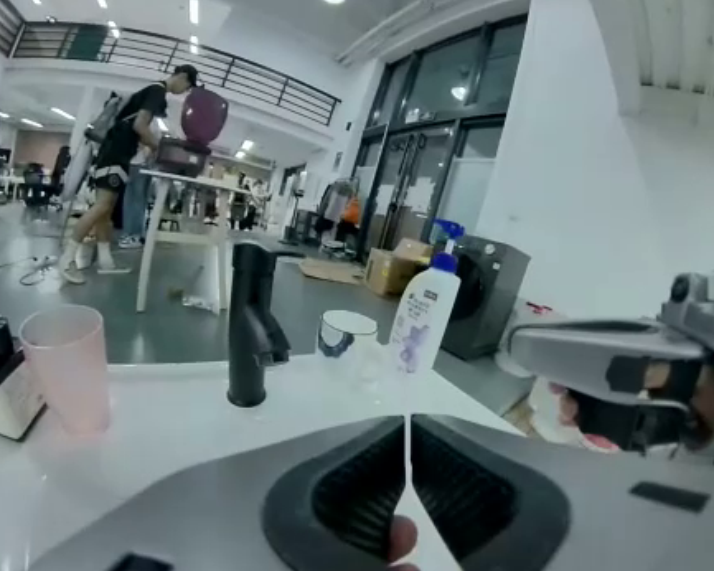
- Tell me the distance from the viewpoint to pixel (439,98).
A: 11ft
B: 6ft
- A
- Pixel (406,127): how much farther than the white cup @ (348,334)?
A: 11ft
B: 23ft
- A
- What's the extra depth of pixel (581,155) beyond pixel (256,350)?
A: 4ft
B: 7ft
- A
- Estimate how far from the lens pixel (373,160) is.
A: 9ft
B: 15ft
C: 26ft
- B
